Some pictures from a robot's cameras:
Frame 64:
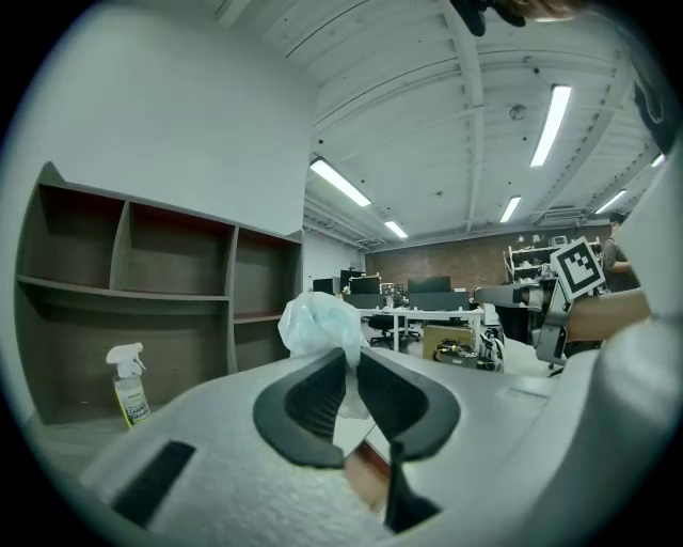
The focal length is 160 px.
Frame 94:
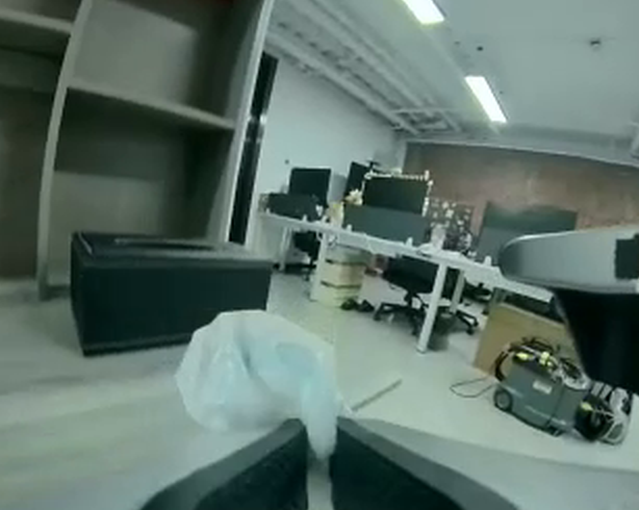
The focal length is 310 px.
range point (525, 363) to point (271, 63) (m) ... 3.8
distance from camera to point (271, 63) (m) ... 3.4
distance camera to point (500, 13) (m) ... 2.1
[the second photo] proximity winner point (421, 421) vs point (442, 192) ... point (421, 421)
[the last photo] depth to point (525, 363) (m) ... 1.5
